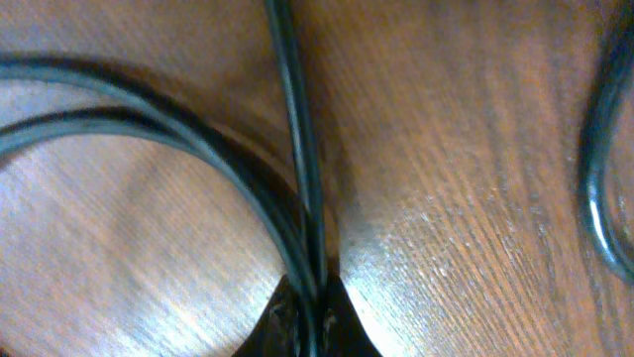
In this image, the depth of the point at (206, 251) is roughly 3.6 inches.
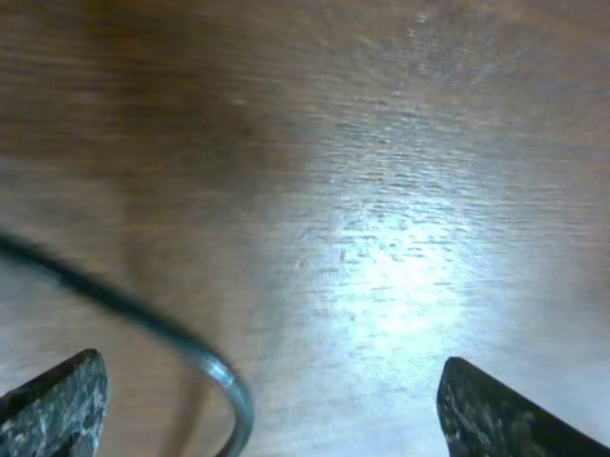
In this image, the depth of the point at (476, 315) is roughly 6.3 inches.
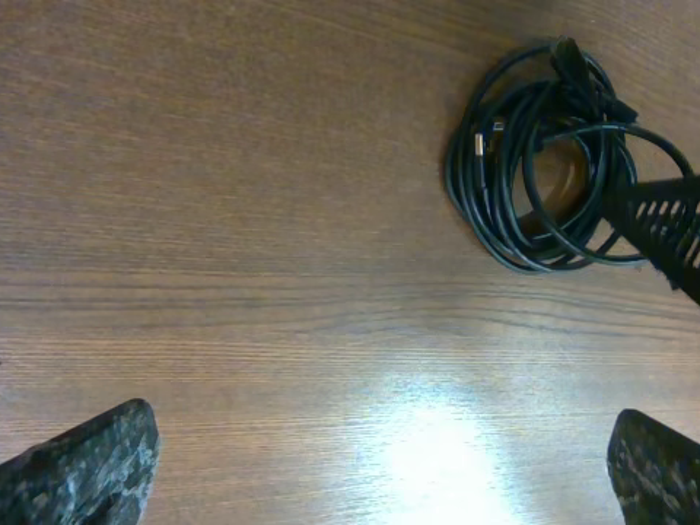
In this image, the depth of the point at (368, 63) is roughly 10.2 inches.
